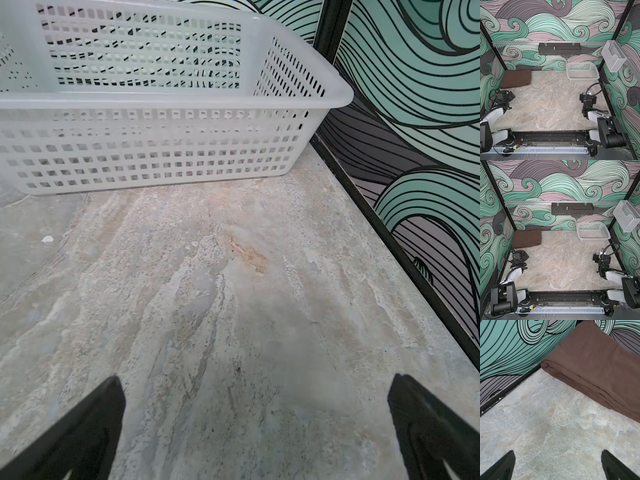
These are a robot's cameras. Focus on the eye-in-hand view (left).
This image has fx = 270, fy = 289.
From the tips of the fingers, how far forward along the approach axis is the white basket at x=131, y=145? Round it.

7 inches

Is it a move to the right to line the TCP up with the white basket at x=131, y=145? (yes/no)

no

